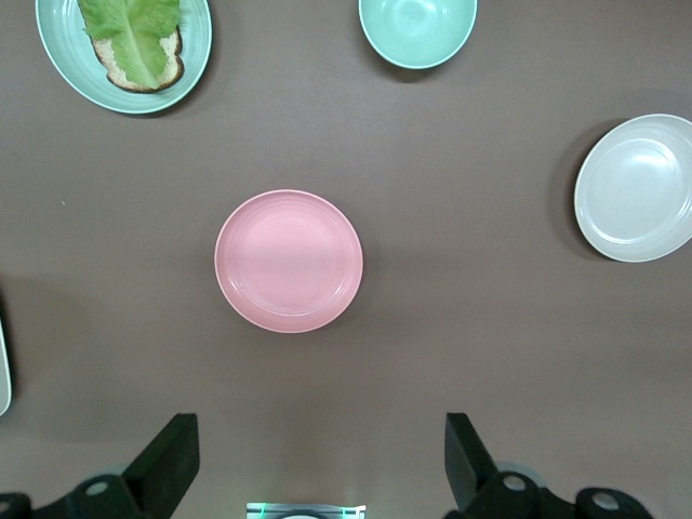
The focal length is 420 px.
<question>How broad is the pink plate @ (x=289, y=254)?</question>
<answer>~196 millimeters</answer>
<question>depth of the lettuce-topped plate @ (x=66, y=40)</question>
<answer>~500 millimeters</answer>
